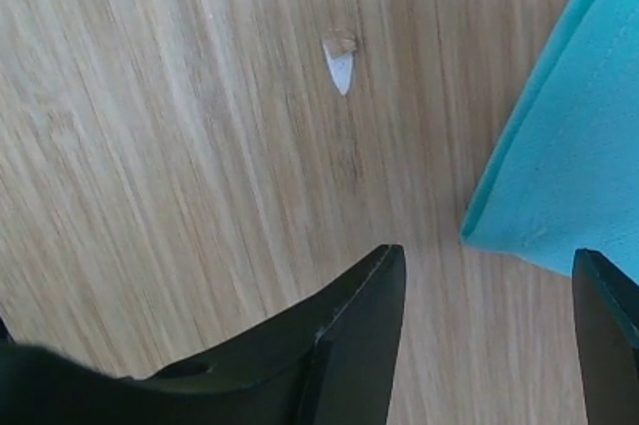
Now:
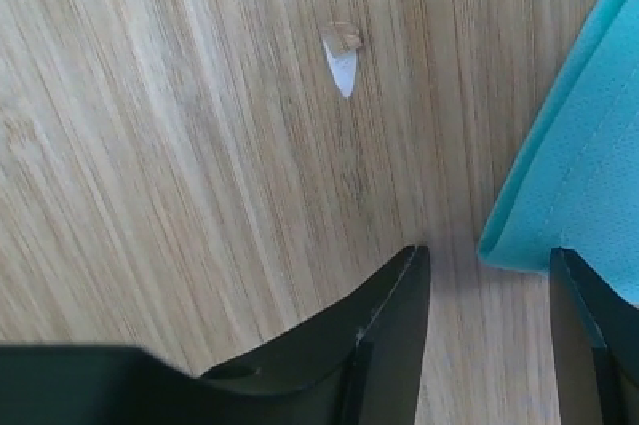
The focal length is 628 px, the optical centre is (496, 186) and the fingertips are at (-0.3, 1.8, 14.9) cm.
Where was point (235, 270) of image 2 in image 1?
[244, 250]
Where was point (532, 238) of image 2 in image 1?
[508, 223]
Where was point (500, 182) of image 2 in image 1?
[479, 172]
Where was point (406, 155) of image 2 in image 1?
[395, 146]
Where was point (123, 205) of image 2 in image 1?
[147, 188]
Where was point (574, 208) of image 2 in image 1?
[546, 196]
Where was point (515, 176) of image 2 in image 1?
[492, 166]
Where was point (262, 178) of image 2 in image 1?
[269, 165]
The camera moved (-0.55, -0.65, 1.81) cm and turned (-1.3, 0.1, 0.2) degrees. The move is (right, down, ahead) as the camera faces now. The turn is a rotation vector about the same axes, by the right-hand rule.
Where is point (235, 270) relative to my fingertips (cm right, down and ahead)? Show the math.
Match in image 1: (244, 250)
Lens distortion: small
Without the rotation = (244, 250) rotated by (1.3, -0.1, -0.2) degrees = (243, 237)
Disparity in y = 237 - 270 = -33 px
Pixels from centre = 237 - 186 = 51 px
Depth = (focal length · move down - pixels from centre · move ahead) / disparity = (628 · (-0.65) - 51 · 1.81) / (-33) = (-408.2 - 92.31) / (-33) = -500.51 / (-33) = 15.2 cm
Right of the camera = (x - centre x) · depth / focal length = (235 - 496) · 15.2 / 628 = -6.3 cm
Down from the camera = (y - centre y) · depth / focal length = (270 - 186) · 15.2 / 628 = 2.0 cm
Offset = (right, down, depth) - fingertips = (-6.3, 2.0, 15.2) - (-0.3, 1.8, 14.9) = (-6.0, 0.2, 0.3) cm
Between the fingers? no
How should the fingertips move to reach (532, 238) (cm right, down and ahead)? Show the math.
Match in image 1: (508, 223)
Lens distortion: small
Without the rotation = (508, 223) rotated by (1.3, -0.1, -0.2) degrees = (507, 209)
Disparity in y = 209 - 238 = -29 px
Pixels from centre = 209 - 186 = 23 px
Depth = (focal length · move down - pixels from centre · move ahead) / disparity = (628 · (-0.65) - 23 · 1.81) / (-29) = (-408.2 - 41.63) / (-29) = -449.83 / (-29) = 15.5 cm
Right of the camera = (x - centre x) · depth / focal length = (532 - 496) · 15.5 / 628 = 0.9 cm
Down from the camera = (y - centre y) · depth / focal length = (238 - 186) · 15.5 / 628 = 1.3 cm
Offset = (right, down, depth) - fingertips = (0.9, 1.3, 15.5) - (-0.3, 1.8, 14.9) = (1.2, -0.5, 0.6) cm
Between the fingers? maybe
